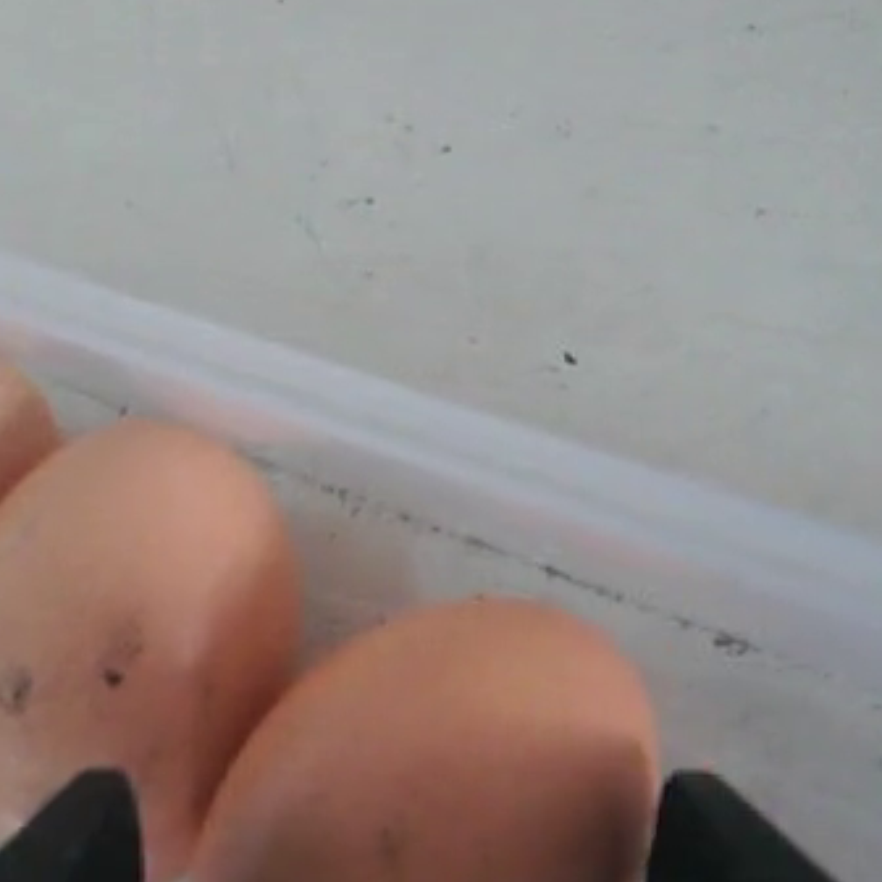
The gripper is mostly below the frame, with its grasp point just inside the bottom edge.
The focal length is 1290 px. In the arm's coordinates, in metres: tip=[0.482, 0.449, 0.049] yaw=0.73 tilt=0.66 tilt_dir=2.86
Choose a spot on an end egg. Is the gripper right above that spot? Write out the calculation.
End egg: pixel (423, 849)
Going straight down, the gripper lands at: (398, 862)
Error right in the picture ≈ 0.005 m
Error up in the picture ≈ 0.001 m
Picture right, in the arm's axes = (cos(yaw), sin(yaw)) = (cos(0.73), sin(0.73)) = (0.745, 0.667)
Picture up, in the arm's axes = (-sin(yaw), cos(yaw)) = (-0.667, 0.745)
Move = error right * picture right + error up * picture up = 0.005 * (0.745, 0.667) + 0.001 * (-0.667, 0.745) = (0.003, 0.004) m
Goal = tip + move = (0.482, 0.449) + (0.003, 0.004) = (0.485, 0.453) m
Distance to move = sqrt(0.003^2 + 0.004^2) = 0.005 m
Lined up (within 0.02 m)? 0.005 < 0.02, so yes
